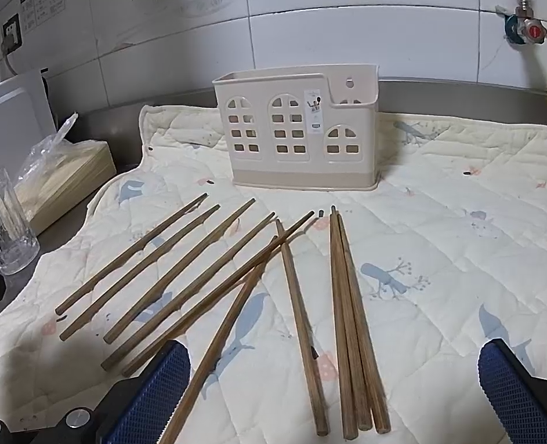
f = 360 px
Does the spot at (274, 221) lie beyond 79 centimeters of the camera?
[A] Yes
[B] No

[B]

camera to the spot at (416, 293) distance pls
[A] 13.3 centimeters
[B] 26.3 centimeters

[B]

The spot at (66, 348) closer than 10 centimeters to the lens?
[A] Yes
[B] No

[B]

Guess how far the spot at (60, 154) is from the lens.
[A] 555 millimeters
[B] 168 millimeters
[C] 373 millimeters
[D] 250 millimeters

[A]

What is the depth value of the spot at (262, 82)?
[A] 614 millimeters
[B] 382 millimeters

[B]

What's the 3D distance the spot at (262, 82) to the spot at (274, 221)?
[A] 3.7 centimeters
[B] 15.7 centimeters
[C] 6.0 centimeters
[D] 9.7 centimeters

[B]

